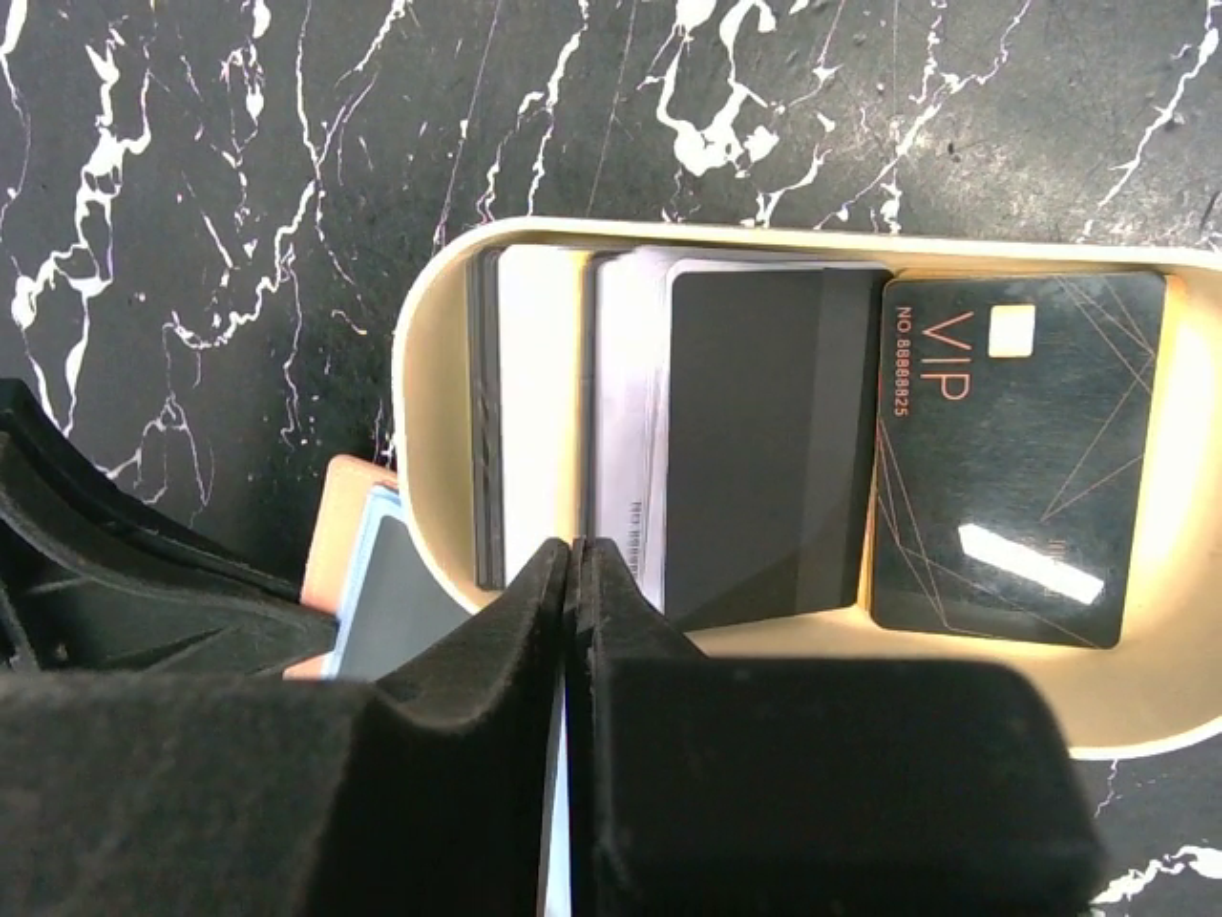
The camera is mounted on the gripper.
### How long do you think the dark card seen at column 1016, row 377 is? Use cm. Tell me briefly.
It measures roughly 7.5 centimeters.

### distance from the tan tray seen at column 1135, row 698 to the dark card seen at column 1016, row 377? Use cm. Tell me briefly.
They're about 6.6 centimeters apart.

